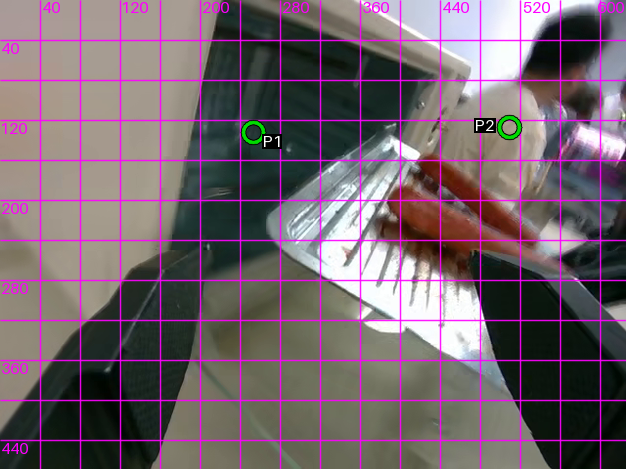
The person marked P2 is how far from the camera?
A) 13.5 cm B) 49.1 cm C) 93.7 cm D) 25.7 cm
C) 93.7 cm
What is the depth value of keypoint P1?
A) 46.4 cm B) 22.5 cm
A) 46.4 cm
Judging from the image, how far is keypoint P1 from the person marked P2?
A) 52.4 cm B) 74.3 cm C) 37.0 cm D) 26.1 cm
B) 74.3 cm
